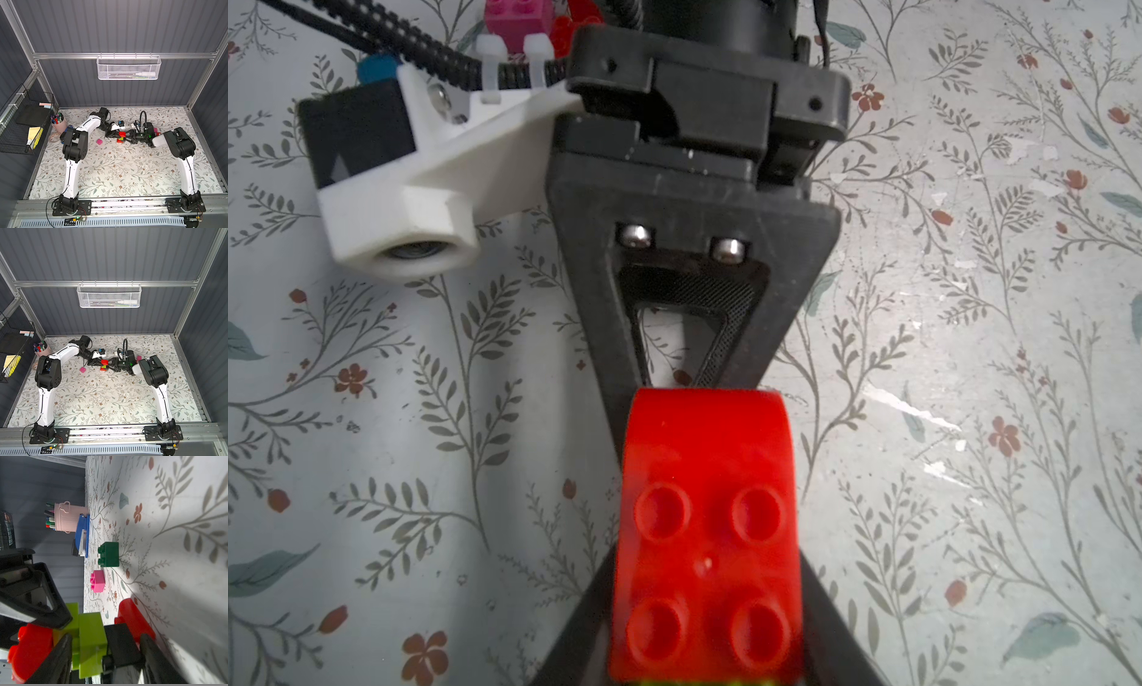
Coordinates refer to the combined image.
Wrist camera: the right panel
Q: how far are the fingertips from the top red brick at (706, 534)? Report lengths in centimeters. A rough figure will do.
The top red brick at (706, 534) is 3 cm away.
